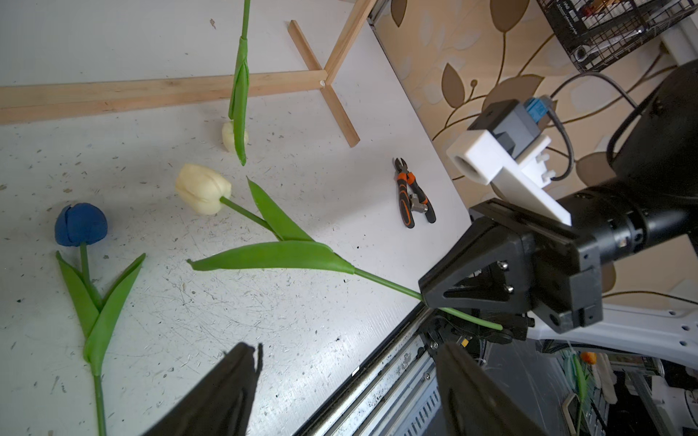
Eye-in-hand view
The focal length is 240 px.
the white tulip near (202, 185) lateral offset from the jaws (millimetres; use signs: + is right)	-136
the blue tulip near (81, 223) horizontal side vs hand	left
the white tulip near (202, 185) offset from the gripper tips along pointing direction (millimetres)	153
fingers to the blue tulip near (81, 223) forward along the gripper's axis (millimetres)	154
